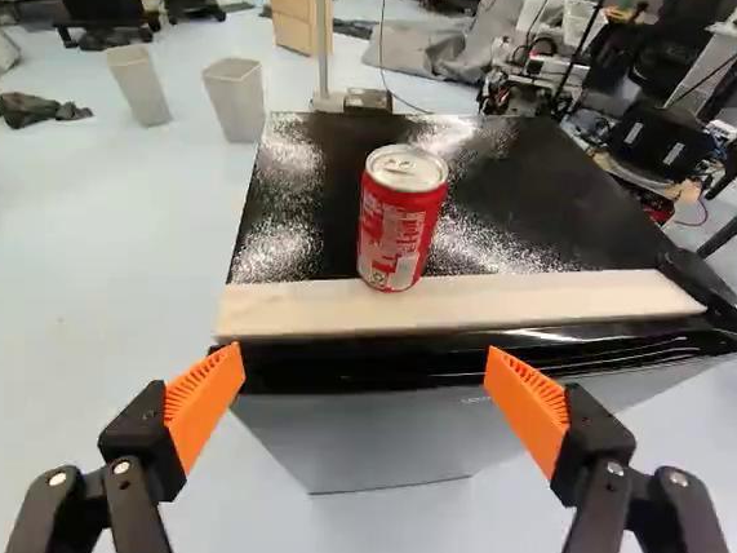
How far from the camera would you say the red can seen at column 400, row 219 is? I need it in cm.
Its depth is about 20.9 cm.
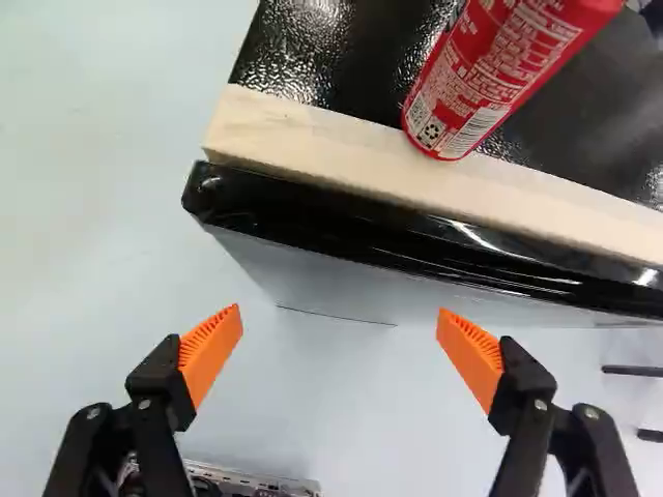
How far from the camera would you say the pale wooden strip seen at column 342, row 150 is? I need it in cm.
Its depth is about 16.5 cm.
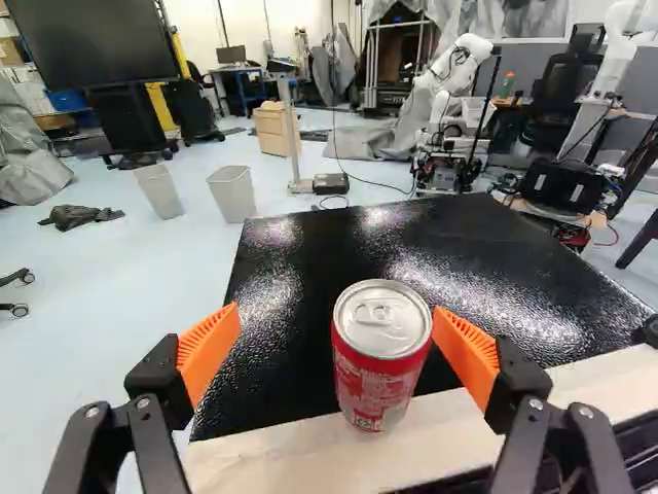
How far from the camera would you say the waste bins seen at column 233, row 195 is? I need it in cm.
Its depth is about 185.5 cm.
